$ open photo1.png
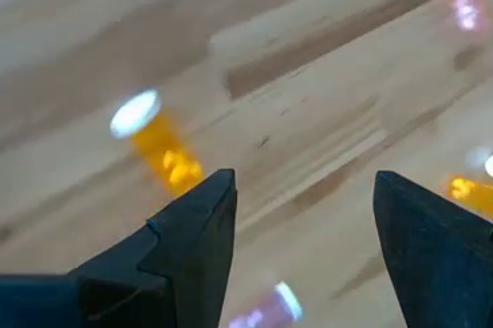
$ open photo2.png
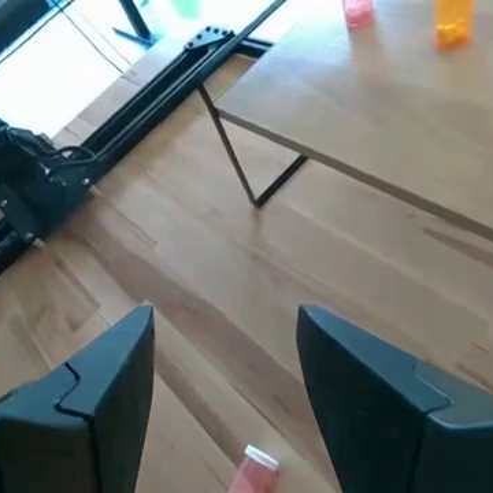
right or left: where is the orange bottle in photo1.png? left
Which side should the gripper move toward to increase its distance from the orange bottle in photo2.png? left
